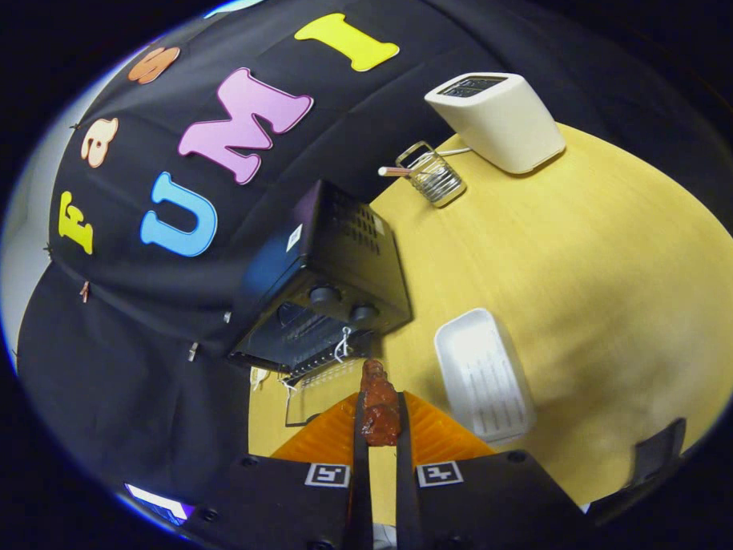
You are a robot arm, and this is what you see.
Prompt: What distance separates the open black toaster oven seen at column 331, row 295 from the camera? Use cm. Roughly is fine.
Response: 30cm

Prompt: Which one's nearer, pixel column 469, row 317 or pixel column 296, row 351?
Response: pixel column 469, row 317

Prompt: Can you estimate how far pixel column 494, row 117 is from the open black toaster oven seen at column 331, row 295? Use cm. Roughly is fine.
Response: 33cm

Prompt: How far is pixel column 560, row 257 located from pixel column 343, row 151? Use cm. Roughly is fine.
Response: 63cm

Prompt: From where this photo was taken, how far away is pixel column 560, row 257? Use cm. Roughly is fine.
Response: 25cm

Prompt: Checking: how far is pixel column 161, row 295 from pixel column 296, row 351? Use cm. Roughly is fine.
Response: 86cm

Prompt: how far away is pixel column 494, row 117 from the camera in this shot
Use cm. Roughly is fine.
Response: 24cm

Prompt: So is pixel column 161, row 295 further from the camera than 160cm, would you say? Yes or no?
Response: no

